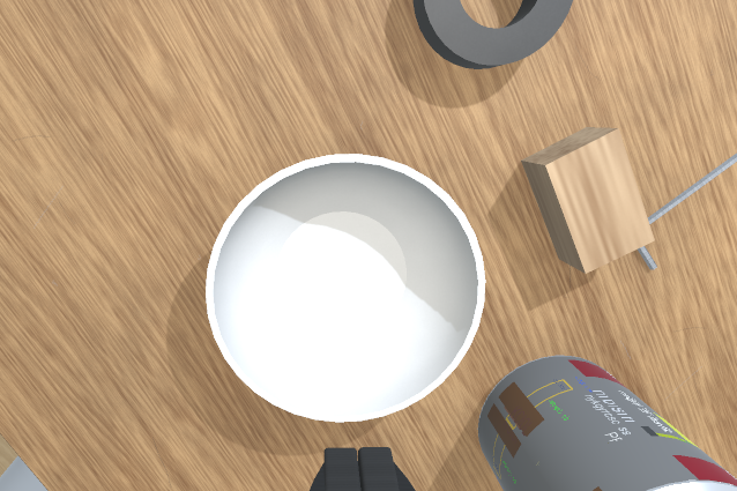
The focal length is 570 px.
The TCP reaches the block at (589, 198) after a tool-frame translation of 10 centimeters right, 7 centimeters up and 7 centimeters forward.
Getting the TCP in line with the hex key at (679, 200) takes 15 centimeters right and 7 centimeters up.
Going by the hand-eye camera, the hand must shift toward the bowl at (345, 288) up.
The forward distance from the fingertips along the tool axis to the hex key at (679, 200) is 10 centimeters.
